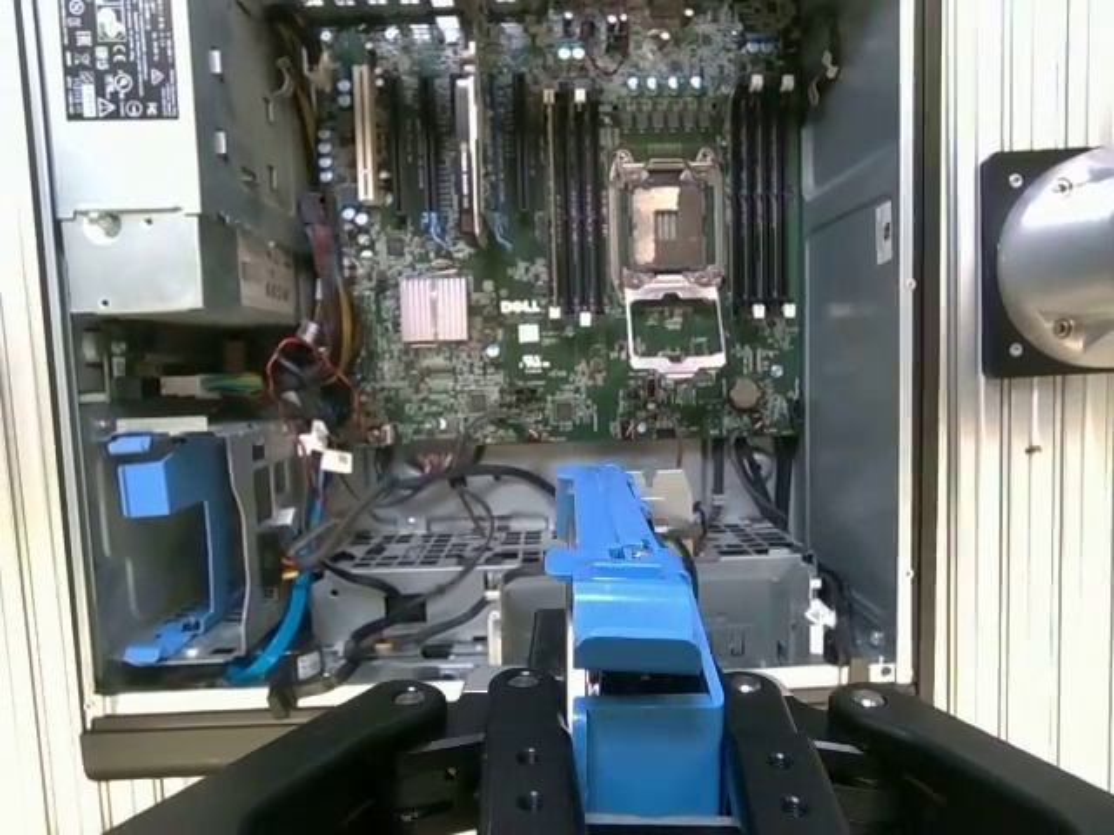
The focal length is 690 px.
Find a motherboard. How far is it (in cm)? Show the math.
Position in the image: (559, 183)
Opposite edges: (339, 226), (797, 218)
Size in the image = √((797 − 339)² + (226 − 218)²) = 458 px
True size ≈ 31.1 cm
Depth = focal length × true size / size in the image = 690 × 31.1 / 458 = 46.9 cm
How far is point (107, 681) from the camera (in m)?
0.34
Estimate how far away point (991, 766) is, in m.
0.09
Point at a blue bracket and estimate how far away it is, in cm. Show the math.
Position in the image: (648, 755)
Opposite edges: (572, 651), (703, 631)
Size in the image = √((703 − 572)² + (651 − 631)²) = 133 px
True size ≈ 2.1 cm
Depth = focal length × true size / size in the image = 690 × 2.1 / 133 = 10.9 cm
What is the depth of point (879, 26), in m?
0.35
